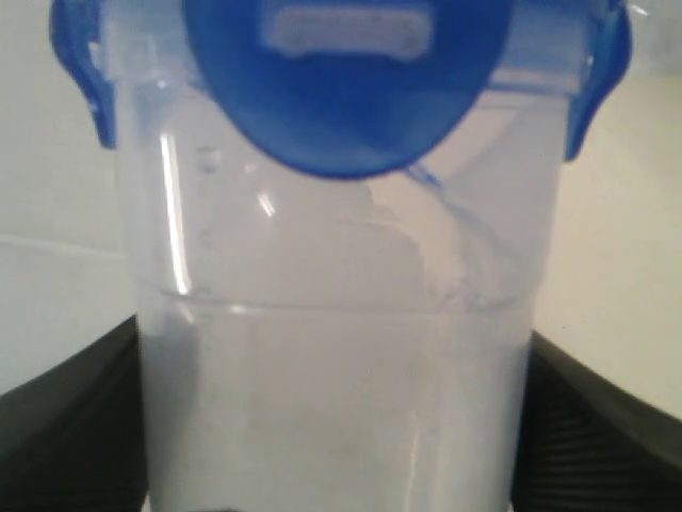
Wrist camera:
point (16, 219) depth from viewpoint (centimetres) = 43
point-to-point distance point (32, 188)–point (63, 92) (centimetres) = 9
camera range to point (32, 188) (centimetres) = 44
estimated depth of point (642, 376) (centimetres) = 34
